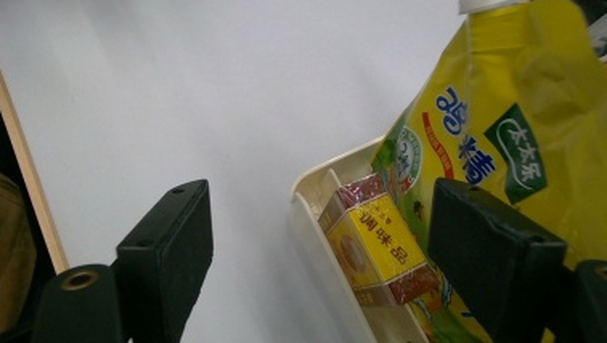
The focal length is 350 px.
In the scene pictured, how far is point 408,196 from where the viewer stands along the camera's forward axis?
204mm

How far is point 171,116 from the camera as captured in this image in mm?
303

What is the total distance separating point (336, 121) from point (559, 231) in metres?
0.23

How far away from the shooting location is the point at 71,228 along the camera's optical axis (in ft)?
0.84

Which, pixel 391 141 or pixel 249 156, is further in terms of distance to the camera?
pixel 249 156

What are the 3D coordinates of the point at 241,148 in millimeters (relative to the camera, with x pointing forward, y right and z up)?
(303, -54, 20)

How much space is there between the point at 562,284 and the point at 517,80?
8.1 centimetres

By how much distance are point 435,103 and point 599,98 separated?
87mm

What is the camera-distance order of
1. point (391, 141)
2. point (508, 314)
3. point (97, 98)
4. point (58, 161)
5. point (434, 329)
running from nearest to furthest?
point (508, 314) → point (434, 329) → point (391, 141) → point (58, 161) → point (97, 98)

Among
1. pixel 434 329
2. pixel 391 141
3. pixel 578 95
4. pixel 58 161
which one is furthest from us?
pixel 58 161

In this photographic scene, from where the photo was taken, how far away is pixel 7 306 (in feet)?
0.89

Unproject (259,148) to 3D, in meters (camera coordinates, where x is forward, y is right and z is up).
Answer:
(0.305, -0.039, 0.020)

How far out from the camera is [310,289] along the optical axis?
0.881 ft

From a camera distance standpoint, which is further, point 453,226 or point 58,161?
point 58,161

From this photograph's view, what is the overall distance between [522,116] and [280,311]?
20.6 centimetres

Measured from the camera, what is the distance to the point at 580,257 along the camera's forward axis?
0.329ft

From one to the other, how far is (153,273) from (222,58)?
0.30 m

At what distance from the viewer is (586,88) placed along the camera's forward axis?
0.10 metres

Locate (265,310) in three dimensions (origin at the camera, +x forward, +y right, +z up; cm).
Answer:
(25.8, -2.8, -10.4)

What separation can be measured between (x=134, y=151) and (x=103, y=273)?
24.7 centimetres

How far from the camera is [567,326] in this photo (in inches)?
2.47

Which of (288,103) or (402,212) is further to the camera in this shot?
(288,103)

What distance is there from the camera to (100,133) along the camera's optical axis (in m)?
0.29
